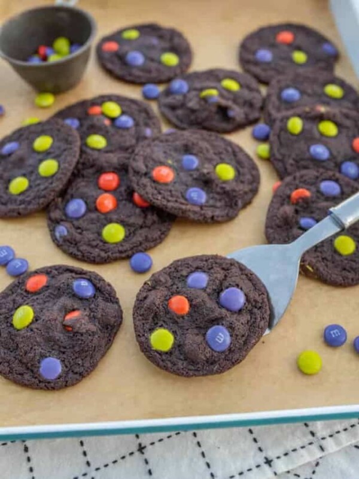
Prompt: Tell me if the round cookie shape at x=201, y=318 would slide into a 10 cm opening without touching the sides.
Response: yes

